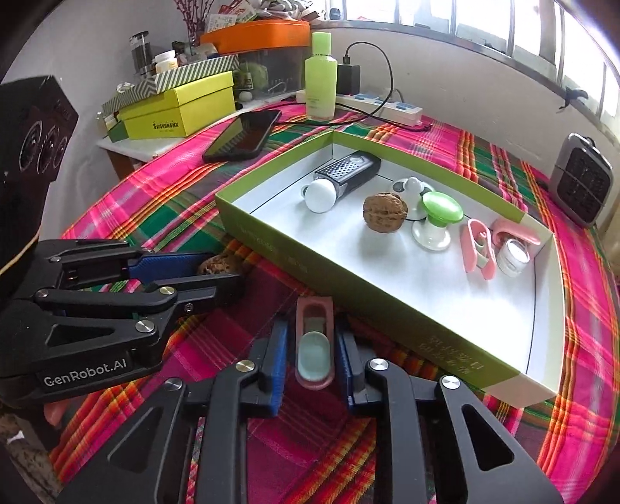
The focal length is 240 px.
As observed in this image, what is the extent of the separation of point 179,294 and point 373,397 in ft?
0.297

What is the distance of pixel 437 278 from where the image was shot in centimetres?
14.2

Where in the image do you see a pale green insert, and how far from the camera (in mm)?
[315, 343], 100 mm

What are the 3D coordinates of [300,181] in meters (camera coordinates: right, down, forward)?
(-0.007, -0.073, 0.212)

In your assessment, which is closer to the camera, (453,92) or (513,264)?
(513,264)

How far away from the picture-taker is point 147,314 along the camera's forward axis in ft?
0.251

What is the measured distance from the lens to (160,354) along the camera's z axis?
0.226 ft

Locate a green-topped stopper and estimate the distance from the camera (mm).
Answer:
(440, 213), 138 mm

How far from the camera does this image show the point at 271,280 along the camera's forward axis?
147 mm

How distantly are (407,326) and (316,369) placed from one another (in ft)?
0.151

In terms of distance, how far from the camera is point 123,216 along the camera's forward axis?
0.207m

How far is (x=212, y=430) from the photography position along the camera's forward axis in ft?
0.156

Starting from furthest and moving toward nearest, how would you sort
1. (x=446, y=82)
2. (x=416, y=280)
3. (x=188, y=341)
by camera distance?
(x=446, y=82)
(x=416, y=280)
(x=188, y=341)

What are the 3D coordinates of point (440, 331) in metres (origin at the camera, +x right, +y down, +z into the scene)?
(0.057, 0.030, 0.088)

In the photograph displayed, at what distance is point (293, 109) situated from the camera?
396 millimetres

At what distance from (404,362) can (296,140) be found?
0.281 metres

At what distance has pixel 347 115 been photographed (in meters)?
0.355

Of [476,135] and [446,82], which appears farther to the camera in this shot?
[476,135]

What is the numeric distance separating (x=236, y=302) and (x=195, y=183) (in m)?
0.163
